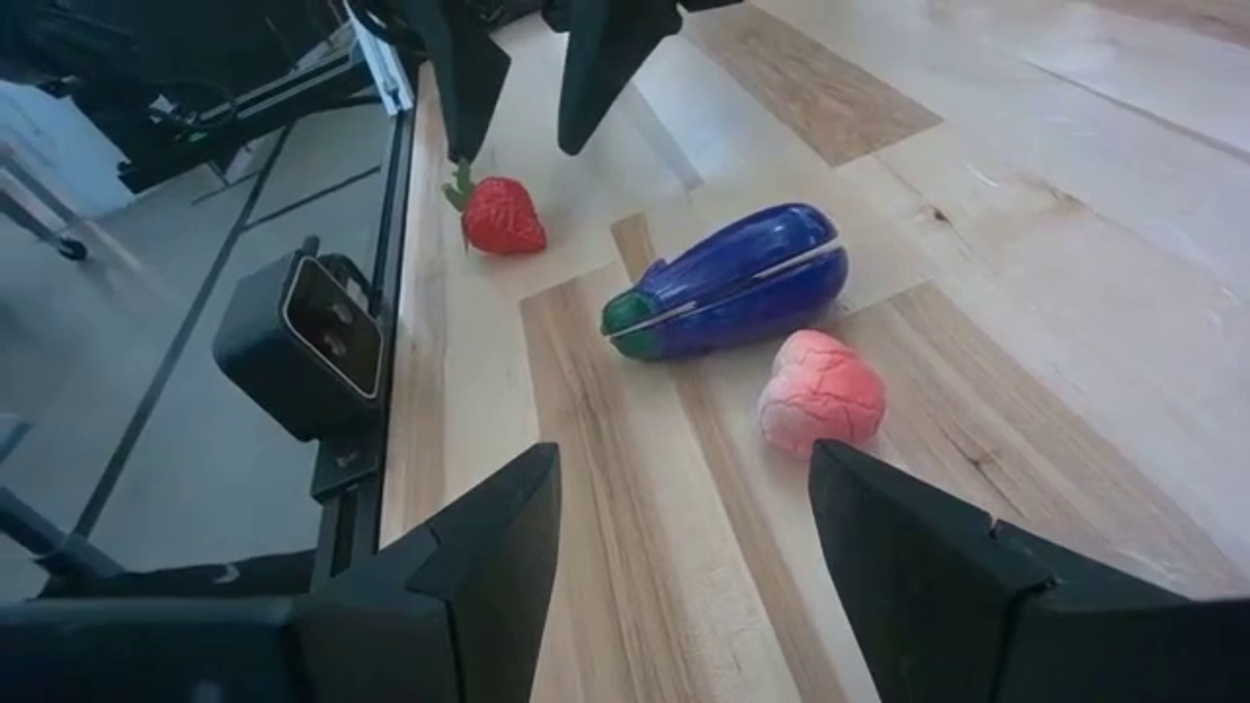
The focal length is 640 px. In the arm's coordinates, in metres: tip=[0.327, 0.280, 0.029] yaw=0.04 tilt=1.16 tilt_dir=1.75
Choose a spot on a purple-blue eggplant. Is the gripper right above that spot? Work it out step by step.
Purple-blue eggplant: at (749, 286)
Where the gripper would land: (741, 583)
Offset right in the image ≈ 0.015 m
Offset up in the image ≈ 0.073 m
Image right, in the arm's axes = (cos(yaw), sin(yaw)) = (cos(0.04), sin(0.04)) = (0.999, 0.040)
Image up, in the arm's axes = (-sin(yaw), cos(yaw)) = (-0.040, 0.999)
Move = offset right × image right + offset up × image up = 0.015 × (0.999, 0.040) + 0.073 × (-0.040, 0.999) = (0.012, 0.074) m
Target = tip + move = (0.327, 0.280) + (0.012, 0.074) = (0.339, 0.354) m
Distance to move = √(0.012² + 0.074²) = 0.075 m
Lined up (within 0.02 m)? 0.075 ≥ 0.02, so no
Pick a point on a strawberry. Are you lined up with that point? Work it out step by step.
Strawberry: at (500, 225)
Where the gripper would land: (741, 583)
Offset right in the image ≈ -0.077 m
Offset up in the image ≈ 0.156 m
Image right, in the arm's axes = (cos(yaw), sin(yaw)) = (cos(0.04), sin(0.04)) = (0.999, 0.040)
Image up, in the arm's axes = (-sin(yaw), cos(yaw)) = (-0.040, 0.999)
Move = offset right × image right + offset up × image up = -0.077 × (0.999, 0.040) + 0.156 × (-0.040, 0.999) = (-0.083, 0.153) m
Target = tip + move = (0.327, 0.280) + (-0.083, 0.153) = (0.244, 0.433) m
Distance to move = √((-0.083)² + 0.153²) = 0.174 m
Lined up (within 0.02 m)? 0.174 ≥ 0.02, so no
